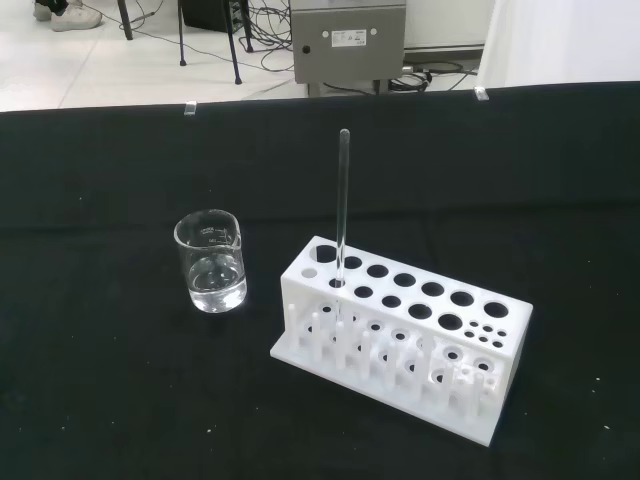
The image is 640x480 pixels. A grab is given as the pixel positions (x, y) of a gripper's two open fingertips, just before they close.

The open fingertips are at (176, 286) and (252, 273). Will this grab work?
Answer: No

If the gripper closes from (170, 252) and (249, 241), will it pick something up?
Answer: Yes

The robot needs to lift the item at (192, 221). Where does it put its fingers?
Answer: [[169, 256], [250, 241]]

